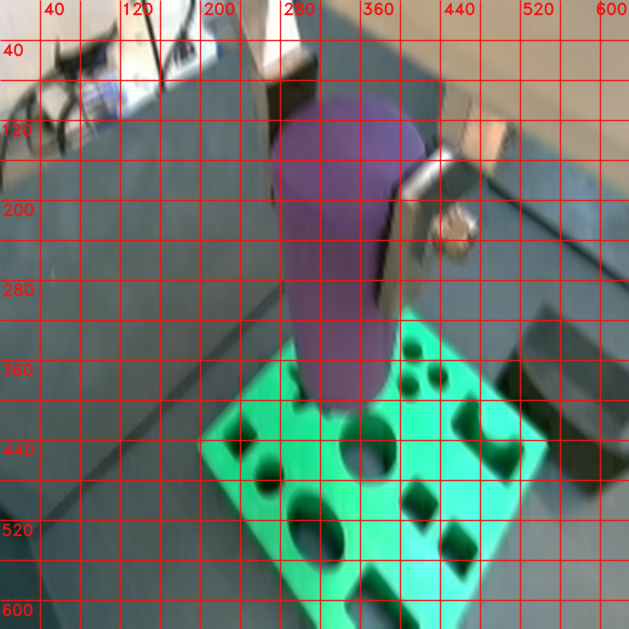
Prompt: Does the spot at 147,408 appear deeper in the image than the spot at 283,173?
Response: Yes.

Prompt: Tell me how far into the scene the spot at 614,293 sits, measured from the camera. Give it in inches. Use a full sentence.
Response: In camera coordinates, the spot at 614,293 has a depth of 20.1 in.

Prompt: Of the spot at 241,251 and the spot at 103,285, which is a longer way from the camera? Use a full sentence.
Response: Measured from the camera, the farther of the spot at 241,251 and the spot at 103,285 is the spot at 241,251.

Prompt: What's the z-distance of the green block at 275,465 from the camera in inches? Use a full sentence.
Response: In this image, the depth of the green block at 275,465 is roughly 14.3 in.

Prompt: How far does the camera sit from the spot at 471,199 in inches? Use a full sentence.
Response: The distance from the camera to the spot at 471,199 is 23.2 in.

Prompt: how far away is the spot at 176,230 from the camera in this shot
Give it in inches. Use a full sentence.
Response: As far as I can tell, the spot at 176,230 is 16.6 in from the camera.

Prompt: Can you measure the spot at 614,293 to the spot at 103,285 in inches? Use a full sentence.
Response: In the real scene, the spot at 614,293 and the spot at 103,285 are separated by 23.2 in, point to point.

